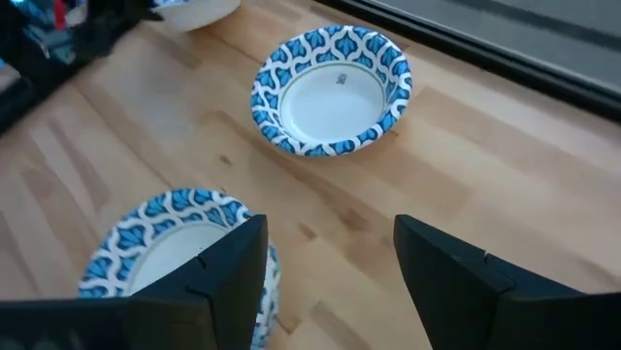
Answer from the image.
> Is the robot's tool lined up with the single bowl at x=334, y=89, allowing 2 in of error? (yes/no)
yes
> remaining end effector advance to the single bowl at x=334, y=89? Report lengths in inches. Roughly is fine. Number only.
13
